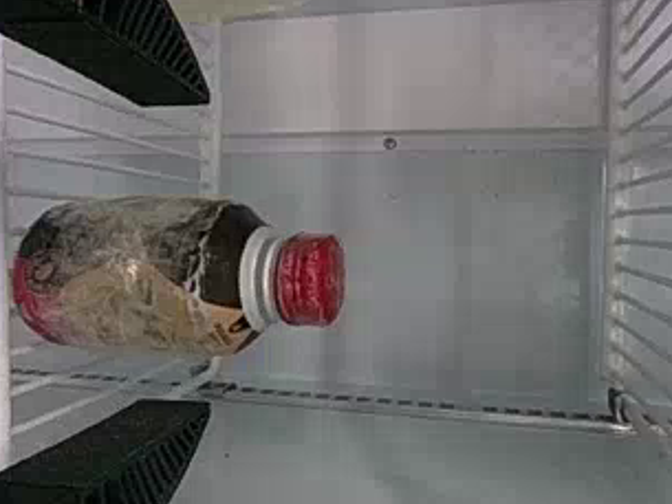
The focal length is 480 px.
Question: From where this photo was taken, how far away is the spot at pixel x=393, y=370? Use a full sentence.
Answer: In camera coordinates, the spot at pixel x=393, y=370 has a depth of 0.346 m.

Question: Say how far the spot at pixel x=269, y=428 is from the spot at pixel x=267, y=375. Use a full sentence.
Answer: The segment joining the spot at pixel x=269, y=428 and the spot at pixel x=267, y=375 has a length of 0.078 m.

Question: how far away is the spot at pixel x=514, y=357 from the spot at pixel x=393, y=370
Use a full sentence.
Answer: A straight line from the spot at pixel x=393, y=370 to the spot at pixel x=514, y=357 would be 0.086 m long.

